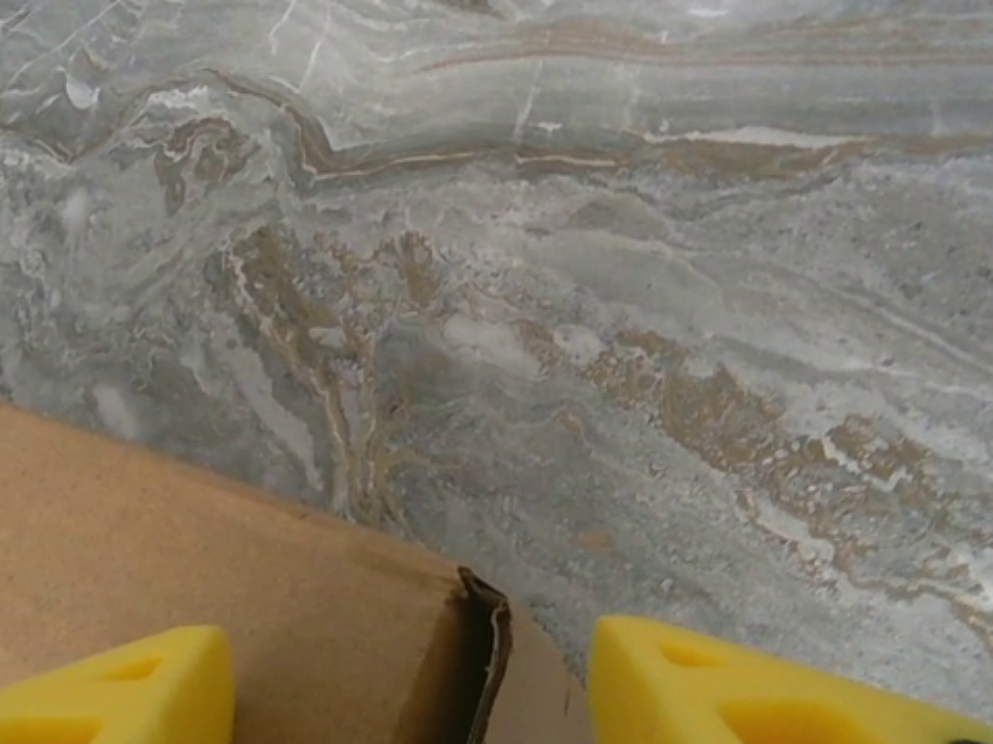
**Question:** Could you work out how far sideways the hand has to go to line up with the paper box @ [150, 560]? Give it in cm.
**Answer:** From here, 3.5 cm left.

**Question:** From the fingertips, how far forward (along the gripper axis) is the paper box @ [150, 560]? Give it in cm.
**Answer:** 1.7 cm or so.

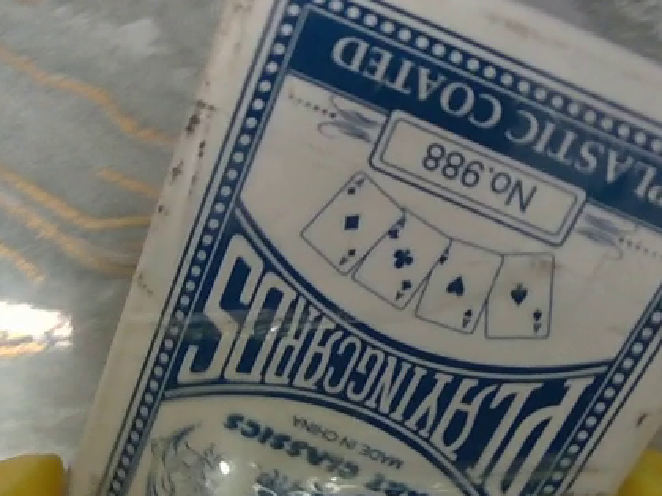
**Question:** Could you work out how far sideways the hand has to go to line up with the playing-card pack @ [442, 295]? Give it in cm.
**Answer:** From here, 1.3 cm right.

